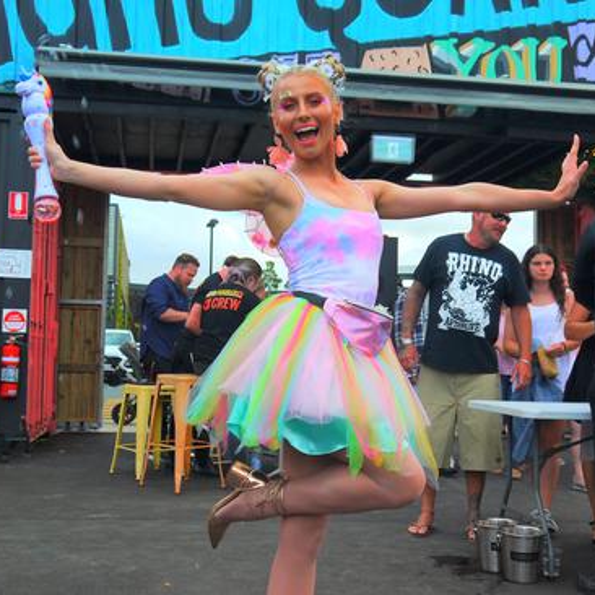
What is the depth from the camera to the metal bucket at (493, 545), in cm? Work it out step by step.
Edges: (497, 517), (481, 571)
True size parallel to the image plane ≈ 27.4 cm
Apparent size = √((497 - 481)² + (571 - 517)²) = 56 px
Focal length ≈ 860 px
Distance = focal length · true size / apparent size = 860 · 27.4 / 56 = 420.8 cm
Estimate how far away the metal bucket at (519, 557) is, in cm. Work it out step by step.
Edges: (522, 523), (522, 583)
True size parallel to the image plane ≈ 28.2 cm
Apparent size = 583 - 523 = 60 px
Distance = focal length · true size / apparent size = 860 · 28.2 / 60 = 404.2 cm
